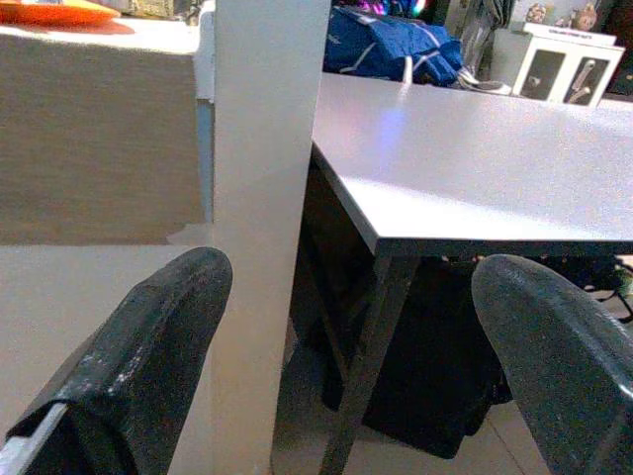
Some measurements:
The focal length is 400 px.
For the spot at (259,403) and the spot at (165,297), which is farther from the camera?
The spot at (259,403).
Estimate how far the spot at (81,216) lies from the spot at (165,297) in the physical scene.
13 in.
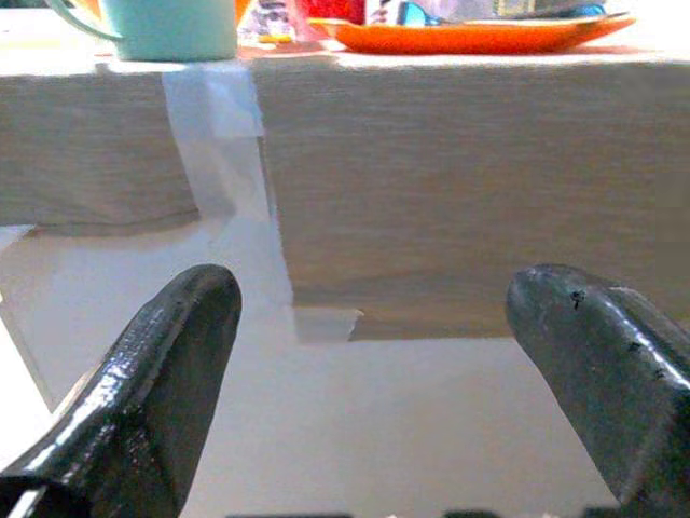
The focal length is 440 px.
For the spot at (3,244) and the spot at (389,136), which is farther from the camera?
The spot at (3,244).
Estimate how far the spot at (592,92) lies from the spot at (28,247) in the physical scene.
13 in.
